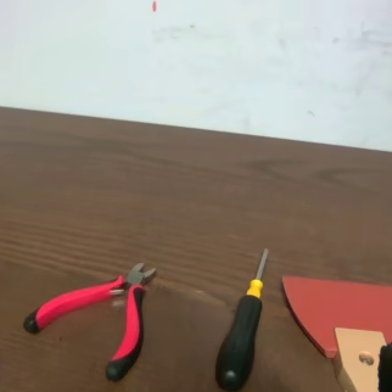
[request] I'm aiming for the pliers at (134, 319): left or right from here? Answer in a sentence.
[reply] The side of the gripper that the pliers at (134, 319) is on is the left.
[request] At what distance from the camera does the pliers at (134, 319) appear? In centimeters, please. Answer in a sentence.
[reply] The camera sees the pliers at (134, 319) at a depth of 28.7 centimetres.
